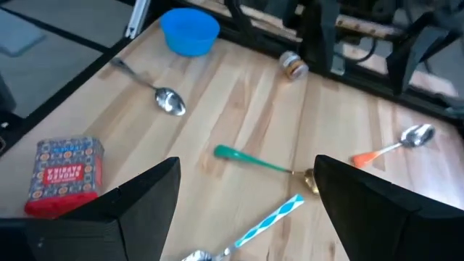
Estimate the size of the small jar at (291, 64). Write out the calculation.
True size ≈ 6.1 cm
Opposite edges: (282, 53), (300, 75)
Size in the image = √((300 - 282)² + (75 - 53)²) = 28 px
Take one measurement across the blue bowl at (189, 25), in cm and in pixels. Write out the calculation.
True size ≈ 11.0 cm
Opposite edges: (164, 32), (218, 32)
Size in the image = 218 - 164 = 54 px
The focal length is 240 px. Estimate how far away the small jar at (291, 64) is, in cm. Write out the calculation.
Depth = focal length · true size / size in the image = 240 · 6.1 / 28 = 52.3 cm
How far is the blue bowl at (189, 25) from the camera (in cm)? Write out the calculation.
Depth = focal length · true size / size in the image = 240 · 11.0 / 54 = 48.9 cm
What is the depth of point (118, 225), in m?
0.06
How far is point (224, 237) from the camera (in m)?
0.30
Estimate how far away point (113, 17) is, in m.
1.83
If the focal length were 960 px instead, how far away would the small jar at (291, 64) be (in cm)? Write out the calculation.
Depth = focal length · true size / size in the image = 960 · 6.1 / 28 = 209.1 cm
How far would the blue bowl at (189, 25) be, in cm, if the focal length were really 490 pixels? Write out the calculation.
Depth = focal length · true size / size in the image = 490 · 11.0 / 54 = 99.8 cm
